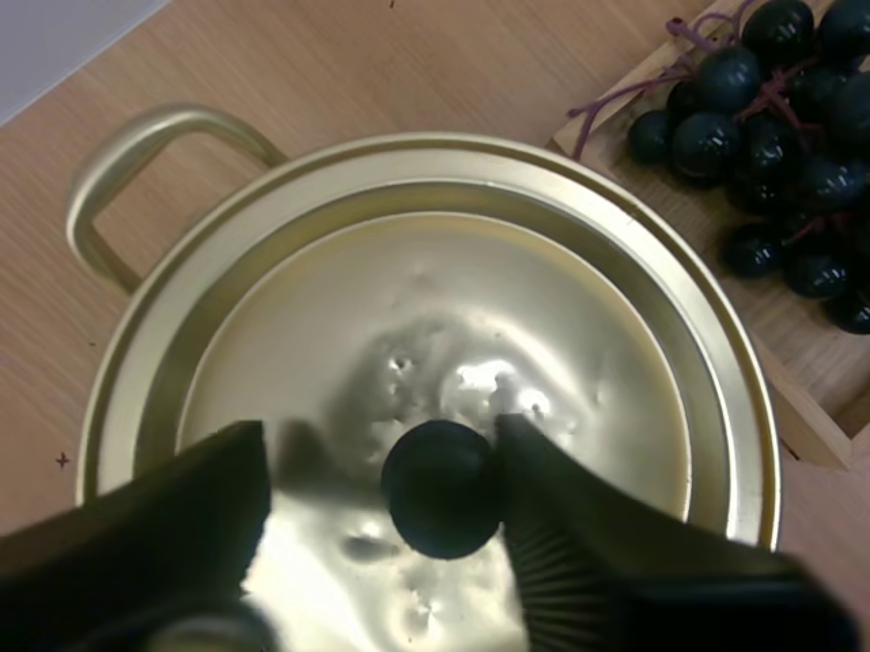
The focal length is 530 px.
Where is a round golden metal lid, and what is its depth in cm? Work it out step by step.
Pixel: (390, 284)
Edge pixels: (94, 392), (764, 392)
Size in pixels = 764 - 94 = 670 px
Physical size ~ 16.5 cm
Depth = focal length * physical size / size in pixels = 530 * 16.5 / 670 = 13.1 cm
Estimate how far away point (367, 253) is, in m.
0.14
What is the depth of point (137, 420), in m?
0.13
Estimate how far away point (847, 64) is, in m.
0.17
